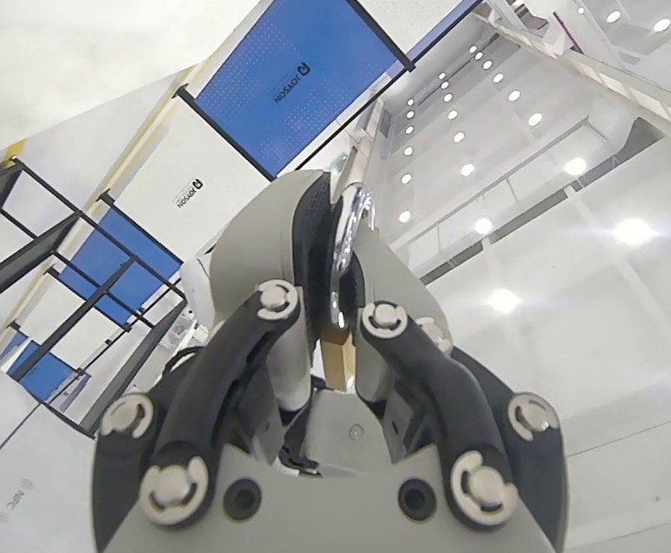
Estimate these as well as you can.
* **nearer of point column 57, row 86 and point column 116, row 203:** point column 57, row 86
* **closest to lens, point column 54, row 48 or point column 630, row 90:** point column 54, row 48
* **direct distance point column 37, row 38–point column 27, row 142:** 234 cm
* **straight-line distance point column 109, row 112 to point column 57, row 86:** 279 cm
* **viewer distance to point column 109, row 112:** 259 cm
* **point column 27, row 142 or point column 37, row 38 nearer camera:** point column 37, row 38
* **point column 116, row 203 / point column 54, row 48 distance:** 489 cm
